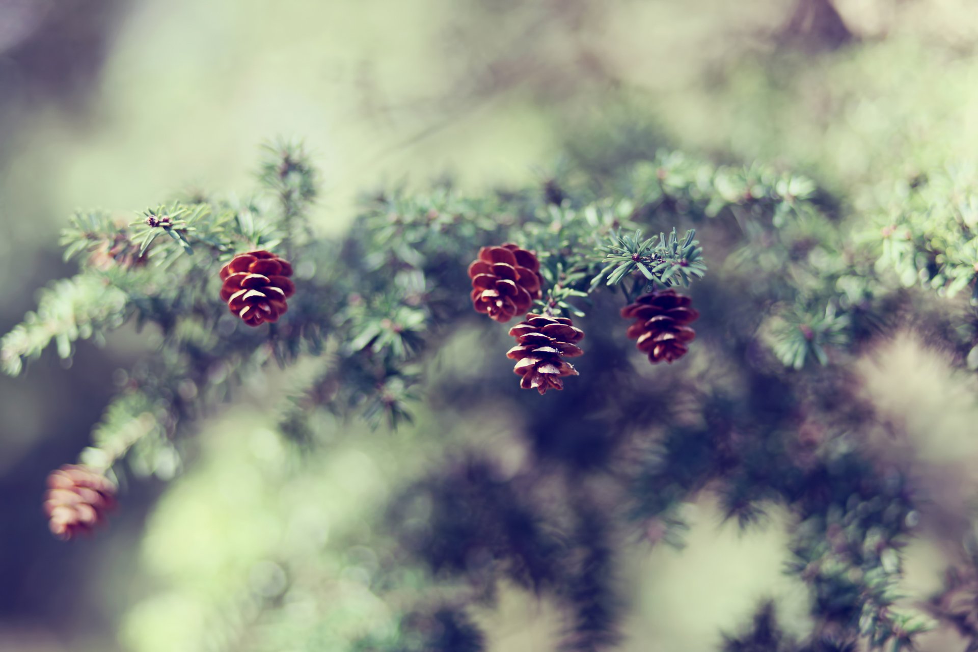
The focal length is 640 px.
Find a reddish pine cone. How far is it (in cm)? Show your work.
Location: (544, 351)
Edge pixels: (534, 388), (553, 317)
Apparent size = √((553 - 534)² + (388 - 317)²) = 73 px
Physical size ≈ 2.0 cm
Depth = focal length × physical size / apparent size = 640 × 2.0 / 73 = 17.5 cm
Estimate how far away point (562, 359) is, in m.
0.17
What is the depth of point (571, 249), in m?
0.20
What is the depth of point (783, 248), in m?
0.24
